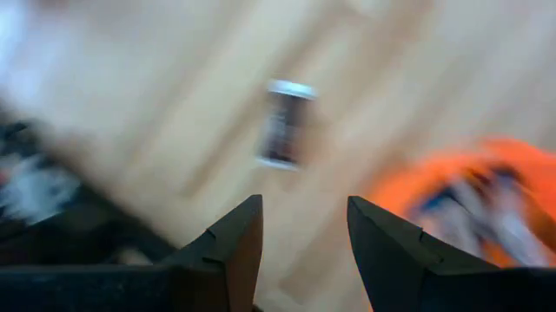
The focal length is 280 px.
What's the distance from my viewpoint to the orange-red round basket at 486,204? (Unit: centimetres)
20.7

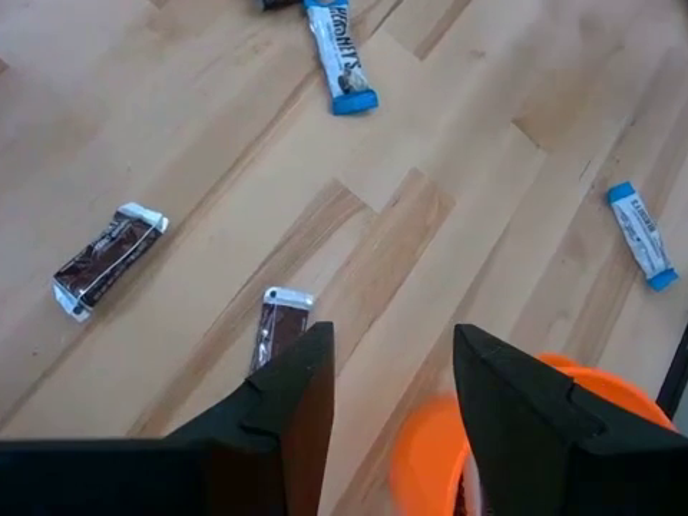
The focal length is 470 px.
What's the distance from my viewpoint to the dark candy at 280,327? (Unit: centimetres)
29.2

